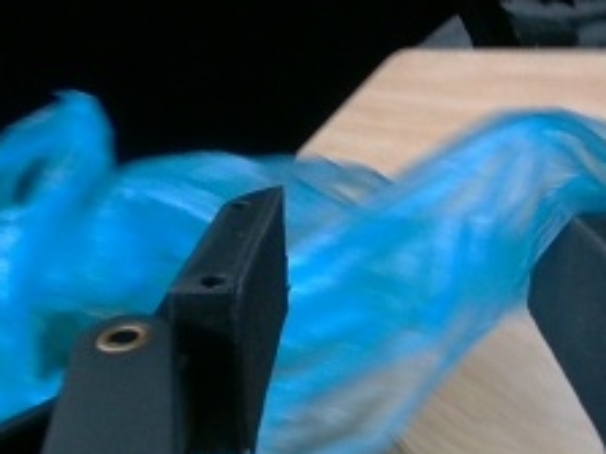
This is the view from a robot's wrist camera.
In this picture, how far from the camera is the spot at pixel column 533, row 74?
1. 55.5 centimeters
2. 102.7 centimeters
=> 1. 55.5 centimeters
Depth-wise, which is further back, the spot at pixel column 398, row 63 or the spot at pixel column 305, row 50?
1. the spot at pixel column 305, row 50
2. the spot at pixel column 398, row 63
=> 1. the spot at pixel column 305, row 50
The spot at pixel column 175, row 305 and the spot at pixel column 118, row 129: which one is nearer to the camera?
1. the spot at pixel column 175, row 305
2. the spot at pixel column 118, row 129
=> 1. the spot at pixel column 175, row 305
